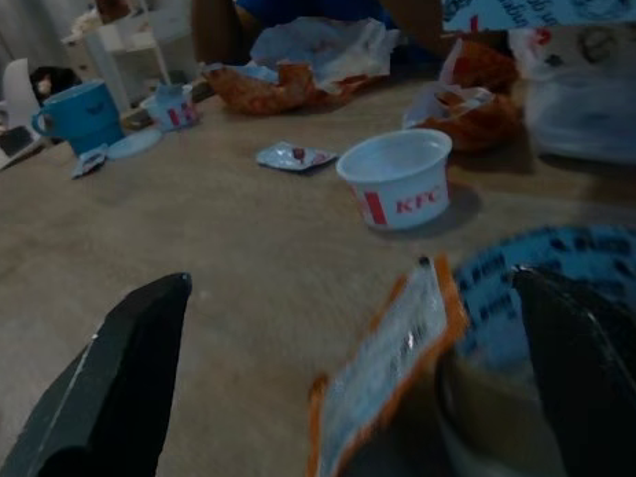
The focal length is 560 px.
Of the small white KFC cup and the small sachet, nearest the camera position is the small sachet.
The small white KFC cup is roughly 2.2 inches across.
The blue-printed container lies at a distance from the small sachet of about 1.9 inches.
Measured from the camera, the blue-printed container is 7.3 inches away.
